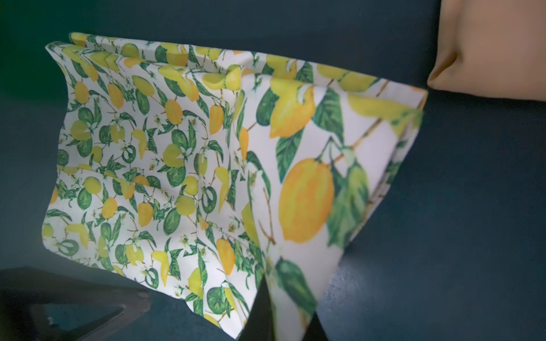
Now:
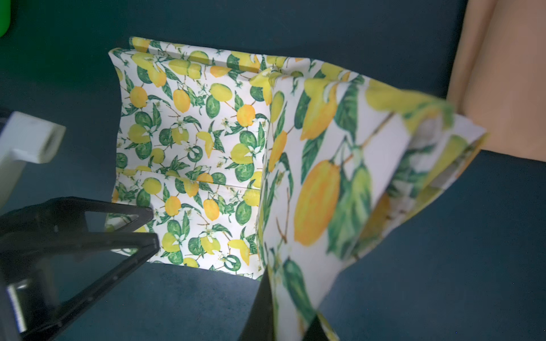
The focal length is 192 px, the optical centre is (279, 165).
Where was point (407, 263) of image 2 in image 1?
[407, 262]
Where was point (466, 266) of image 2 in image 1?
[491, 263]
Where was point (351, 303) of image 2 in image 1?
[340, 316]
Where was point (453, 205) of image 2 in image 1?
[462, 180]
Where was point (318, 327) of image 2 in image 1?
on the gripper
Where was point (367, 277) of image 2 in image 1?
[357, 283]
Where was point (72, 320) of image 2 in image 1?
out of view
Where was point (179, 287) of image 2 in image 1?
[151, 302]
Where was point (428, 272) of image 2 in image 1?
[438, 273]
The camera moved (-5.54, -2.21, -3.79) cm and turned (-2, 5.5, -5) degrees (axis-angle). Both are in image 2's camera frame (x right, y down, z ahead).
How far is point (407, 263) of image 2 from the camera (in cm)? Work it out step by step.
Match in image 1: (407, 262)
Lens distortion: small, but non-square pixels can throw off triangulation
Estimated depth ≈ 21.0 cm
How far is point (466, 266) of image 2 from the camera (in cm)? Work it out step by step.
Match in image 1: (491, 263)
Lens distortion: small, but non-square pixels can throw off triangulation
Estimated depth ≈ 20.1 cm
